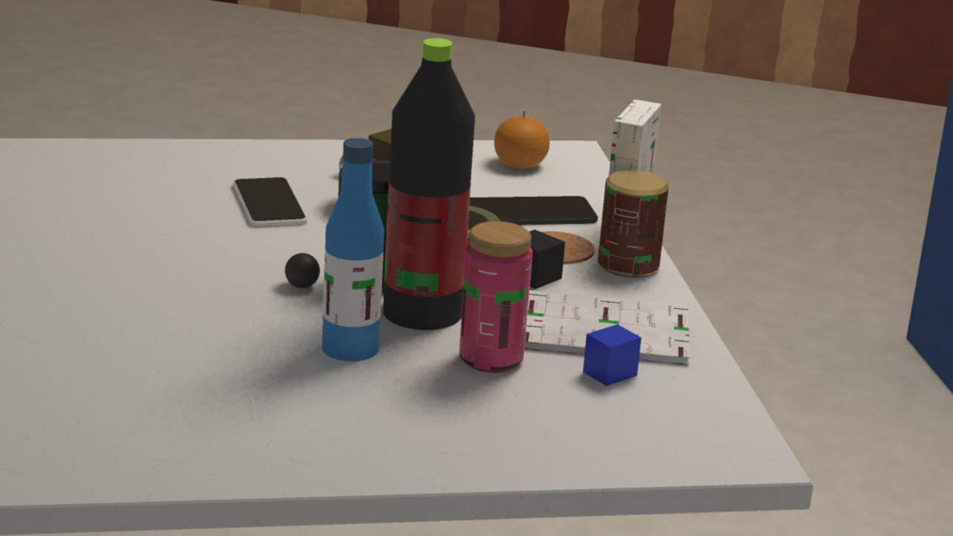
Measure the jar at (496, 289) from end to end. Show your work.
Real size ≈ 15.7 cm
Edges: (491, 372), (501, 221)
Size in pixels = √((501 - 491)² + (372 - 221)²) = 151 px
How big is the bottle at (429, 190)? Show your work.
Real size ≈ 31.7 cm
Edges: (423, 329), (437, 38)
Size in pixels = √((437 - 423)² + (329 - 38)²) = 291 px
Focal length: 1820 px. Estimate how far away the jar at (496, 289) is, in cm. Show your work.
Depth = focal length · real size / size in pixels = 1820 · 15.7 / 151 = 189.2 cm
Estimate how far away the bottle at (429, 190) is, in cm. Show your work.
Depth = focal length · real size / size in pixels = 1820 · 31.7 / 291 = 198.3 cm
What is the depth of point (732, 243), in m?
4.16
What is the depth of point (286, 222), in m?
2.21
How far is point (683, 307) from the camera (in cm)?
204.3
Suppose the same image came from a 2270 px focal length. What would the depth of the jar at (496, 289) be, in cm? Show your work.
Depth = focal length · real size / size in pixels = 2270 · 15.7 / 151 = 236.0 cm
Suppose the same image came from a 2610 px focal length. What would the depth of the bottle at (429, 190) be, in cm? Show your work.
Depth = focal length · real size / size in pixels = 2610 · 31.7 / 291 = 284.3 cm
